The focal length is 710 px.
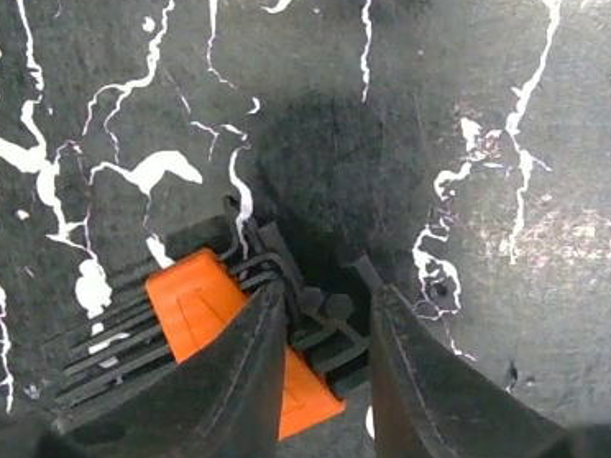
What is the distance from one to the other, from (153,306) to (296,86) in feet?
0.182

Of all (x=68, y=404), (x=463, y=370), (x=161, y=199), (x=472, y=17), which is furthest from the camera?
(x=68, y=404)

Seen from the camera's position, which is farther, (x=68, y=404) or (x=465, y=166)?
(x=68, y=404)

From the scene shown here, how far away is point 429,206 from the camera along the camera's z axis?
0.504 feet

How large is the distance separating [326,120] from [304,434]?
79 millimetres

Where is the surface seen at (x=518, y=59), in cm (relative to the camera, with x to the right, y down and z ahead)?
(4.3, -3.4, 14.1)

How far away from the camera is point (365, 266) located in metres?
0.160

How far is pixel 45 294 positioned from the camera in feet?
0.559

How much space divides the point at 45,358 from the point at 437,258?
0.321 feet

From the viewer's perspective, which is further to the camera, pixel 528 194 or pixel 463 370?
pixel 528 194

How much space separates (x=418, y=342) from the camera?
10.7cm

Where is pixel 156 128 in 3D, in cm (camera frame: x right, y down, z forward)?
(-3.2, -2.2, 15.3)

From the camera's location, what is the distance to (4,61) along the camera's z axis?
152 millimetres

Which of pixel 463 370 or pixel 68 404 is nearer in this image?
pixel 463 370

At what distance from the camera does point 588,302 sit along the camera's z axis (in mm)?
158

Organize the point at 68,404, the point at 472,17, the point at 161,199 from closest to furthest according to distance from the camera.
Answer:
the point at 472,17
the point at 161,199
the point at 68,404

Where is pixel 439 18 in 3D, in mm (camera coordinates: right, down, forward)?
(27, -42, 140)

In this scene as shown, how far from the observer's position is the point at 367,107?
147 millimetres

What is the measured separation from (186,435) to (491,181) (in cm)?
9.7

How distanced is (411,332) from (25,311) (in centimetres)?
10.3

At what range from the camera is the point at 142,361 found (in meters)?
0.173

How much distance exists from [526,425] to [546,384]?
99 mm

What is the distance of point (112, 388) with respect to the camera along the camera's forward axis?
178 mm
